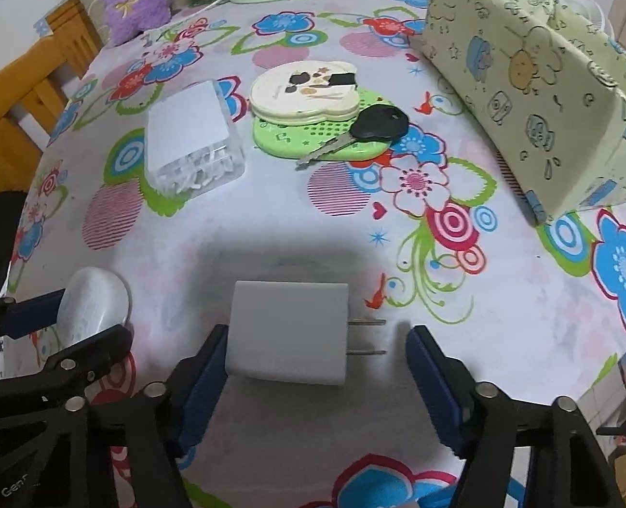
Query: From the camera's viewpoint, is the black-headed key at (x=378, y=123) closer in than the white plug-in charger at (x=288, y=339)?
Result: Nope
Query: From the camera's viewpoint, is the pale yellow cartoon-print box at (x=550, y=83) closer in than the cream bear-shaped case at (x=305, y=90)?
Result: Yep
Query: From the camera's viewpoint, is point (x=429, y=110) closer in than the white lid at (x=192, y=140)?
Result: Nope
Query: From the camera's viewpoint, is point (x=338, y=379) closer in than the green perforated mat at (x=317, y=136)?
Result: Yep
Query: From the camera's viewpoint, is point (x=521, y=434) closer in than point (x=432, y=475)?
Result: Yep
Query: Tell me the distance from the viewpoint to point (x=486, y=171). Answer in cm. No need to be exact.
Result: 16 centimeters
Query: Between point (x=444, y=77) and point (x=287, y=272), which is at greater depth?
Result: Point (x=444, y=77)
